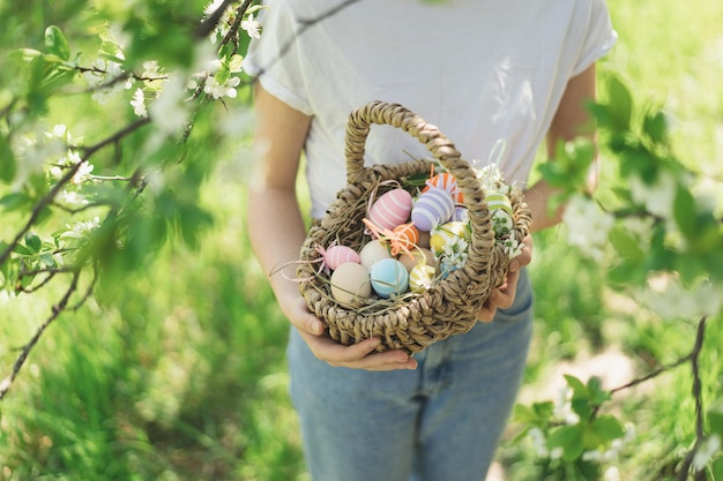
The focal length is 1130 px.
How far back from the lens is the pink egg at [390, 209]?
A) 242 centimeters
B) 79 centimeters
C) 423 centimeters
D) 139 centimeters
Answer: D
How far back from the lens is the yellow egg at [350, 284]?
A) 133 centimeters
B) 237 centimeters
C) 74 centimeters
D) 422 centimeters
Answer: A
How far back from the lens is the basket handle?
A) 512 centimeters
B) 118 centimeters
C) 246 centimeters
Answer: B
How far back from the lens is the spot at pixel [446, 305]?
A) 205 centimeters
B) 123 centimeters
Answer: B
How far back from the lens is the pastel painted egg at [432, 209]?
A) 97 centimeters
B) 67 centimeters
C) 138 centimeters
D) 199 centimeters
Answer: C
How far back from the lens is the spot at pixel [111, 265]?
A) 61 centimeters
B) 90 centimeters
Answer: B
